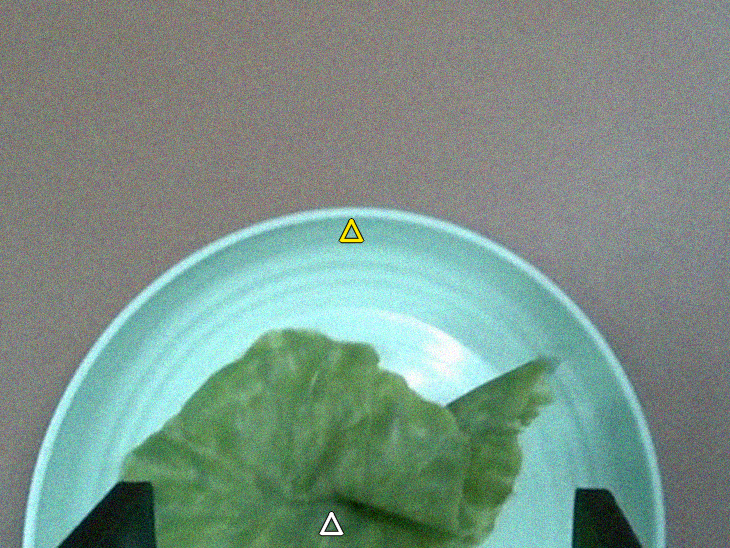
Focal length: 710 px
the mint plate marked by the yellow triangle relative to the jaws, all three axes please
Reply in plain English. Head 11 millimetres left, 62 millimetres up and 102 millimetres forward.
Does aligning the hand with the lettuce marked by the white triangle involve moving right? no
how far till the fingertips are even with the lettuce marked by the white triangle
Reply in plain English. The lettuce marked by the white triangle is 65 millimetres ahead.
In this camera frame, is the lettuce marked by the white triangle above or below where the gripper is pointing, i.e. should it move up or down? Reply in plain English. Should be down.
